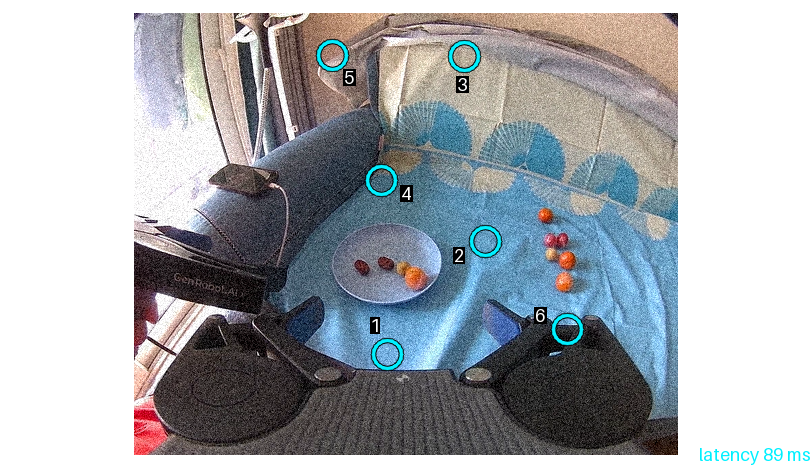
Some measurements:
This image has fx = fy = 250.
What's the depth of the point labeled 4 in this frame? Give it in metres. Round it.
About 0.71 metres

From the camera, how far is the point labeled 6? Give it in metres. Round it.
About 0.08 metres

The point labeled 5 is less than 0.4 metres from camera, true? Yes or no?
No

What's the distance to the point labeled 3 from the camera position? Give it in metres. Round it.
About 0.58 metres

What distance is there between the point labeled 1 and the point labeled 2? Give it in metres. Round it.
About 0.31 metres

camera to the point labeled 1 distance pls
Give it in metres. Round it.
About 0.35 metres

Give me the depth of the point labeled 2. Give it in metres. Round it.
About 0.52 metres

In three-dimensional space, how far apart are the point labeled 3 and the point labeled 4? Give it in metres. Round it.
About 0.46 metres

